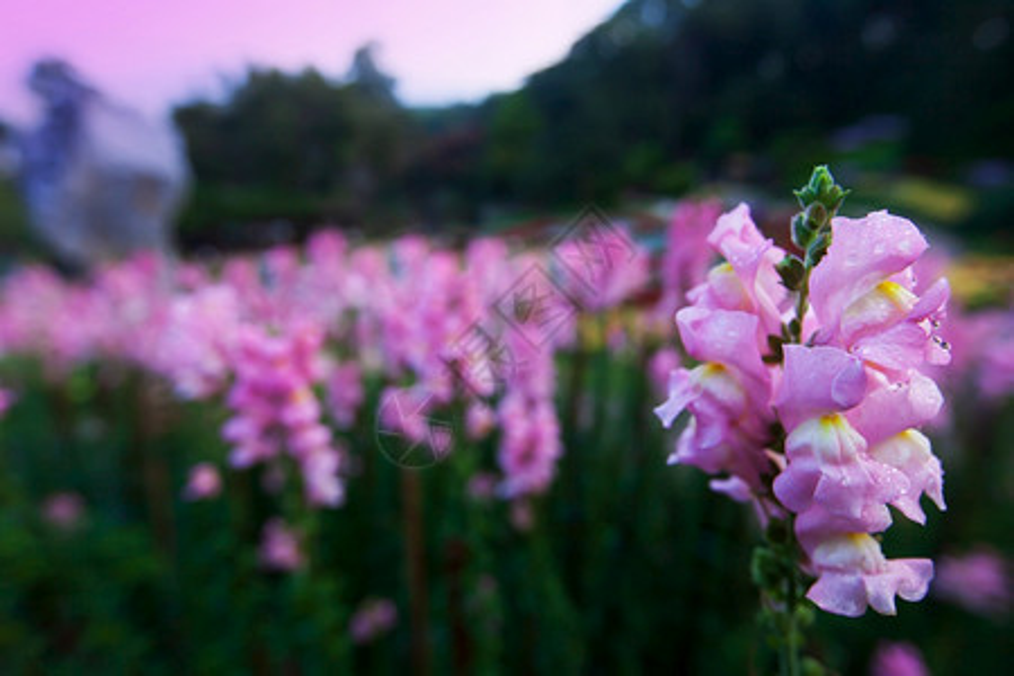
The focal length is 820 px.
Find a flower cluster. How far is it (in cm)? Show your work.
Location: (819, 393)
Opposite edges: (805, 203), (859, 614)
Apparent span = sqrt((859 - 805)**2 + (614 - 203)**2) = 415 px
True span ~ 12.5 cm
Distance = focal length * true span / apparent span = 820 * 12.5 / 415 = 24.7 cm
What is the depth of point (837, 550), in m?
0.245
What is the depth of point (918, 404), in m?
0.245
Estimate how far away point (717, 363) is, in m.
0.256
